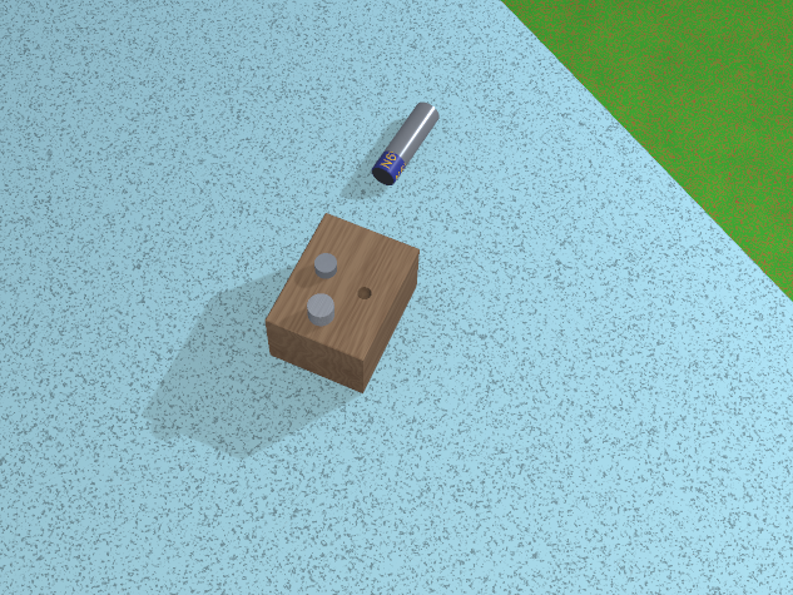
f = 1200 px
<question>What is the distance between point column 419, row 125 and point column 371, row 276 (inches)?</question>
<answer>4</answer>
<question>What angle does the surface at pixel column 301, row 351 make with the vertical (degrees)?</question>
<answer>0</answer>
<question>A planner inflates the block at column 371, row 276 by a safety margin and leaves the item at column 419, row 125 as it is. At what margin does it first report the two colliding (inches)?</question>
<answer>2</answer>
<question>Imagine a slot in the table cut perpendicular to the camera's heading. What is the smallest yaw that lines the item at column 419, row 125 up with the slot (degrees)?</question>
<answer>61</answer>
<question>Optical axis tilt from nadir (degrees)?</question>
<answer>29</answer>
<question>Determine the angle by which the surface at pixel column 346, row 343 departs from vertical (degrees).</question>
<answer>89</answer>
